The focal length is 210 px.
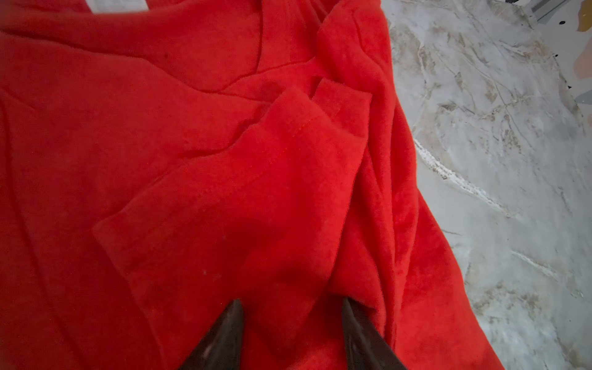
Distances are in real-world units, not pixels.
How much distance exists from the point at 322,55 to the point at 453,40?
19.4 centimetres

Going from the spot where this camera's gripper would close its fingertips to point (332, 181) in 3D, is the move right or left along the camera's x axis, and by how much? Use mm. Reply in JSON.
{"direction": "right", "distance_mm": 20}

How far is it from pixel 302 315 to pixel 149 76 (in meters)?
0.130

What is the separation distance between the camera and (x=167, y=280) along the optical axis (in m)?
0.088

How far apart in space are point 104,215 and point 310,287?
93 millimetres

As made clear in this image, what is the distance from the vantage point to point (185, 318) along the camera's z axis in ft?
0.283

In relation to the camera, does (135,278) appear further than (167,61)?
No

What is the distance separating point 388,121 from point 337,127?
0.032m

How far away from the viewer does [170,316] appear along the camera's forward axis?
0.280 ft

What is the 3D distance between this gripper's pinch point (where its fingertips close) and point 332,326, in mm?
20

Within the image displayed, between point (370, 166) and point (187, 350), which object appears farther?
point (370, 166)

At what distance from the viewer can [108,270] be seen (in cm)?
8.5

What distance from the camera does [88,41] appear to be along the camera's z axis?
0.327 feet

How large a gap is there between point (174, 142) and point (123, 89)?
3.3 centimetres

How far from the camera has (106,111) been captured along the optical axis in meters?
0.095

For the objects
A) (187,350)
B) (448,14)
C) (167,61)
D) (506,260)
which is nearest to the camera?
(187,350)

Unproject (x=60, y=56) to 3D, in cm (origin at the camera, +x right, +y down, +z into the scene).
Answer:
(-10.5, -5.7, 9.4)

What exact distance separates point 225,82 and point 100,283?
10.6cm

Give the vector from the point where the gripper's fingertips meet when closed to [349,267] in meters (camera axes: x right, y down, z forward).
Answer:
(0.027, -0.018, 0.002)

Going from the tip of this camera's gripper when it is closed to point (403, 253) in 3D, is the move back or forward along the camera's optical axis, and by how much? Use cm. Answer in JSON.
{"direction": "forward", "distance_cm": 1.8}

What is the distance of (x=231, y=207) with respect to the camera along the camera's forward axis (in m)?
0.096

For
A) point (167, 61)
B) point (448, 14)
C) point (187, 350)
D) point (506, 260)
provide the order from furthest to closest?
1. point (448, 14)
2. point (506, 260)
3. point (167, 61)
4. point (187, 350)

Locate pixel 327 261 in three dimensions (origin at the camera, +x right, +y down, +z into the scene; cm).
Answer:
(1.5, 2.9, 9.3)

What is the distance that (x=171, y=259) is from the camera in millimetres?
89

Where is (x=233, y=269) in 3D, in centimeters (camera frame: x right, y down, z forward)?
(-2.7, 3.3, 9.3)

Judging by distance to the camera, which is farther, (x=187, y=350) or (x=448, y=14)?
(x=448, y=14)

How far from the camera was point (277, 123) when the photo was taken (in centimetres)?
10.6
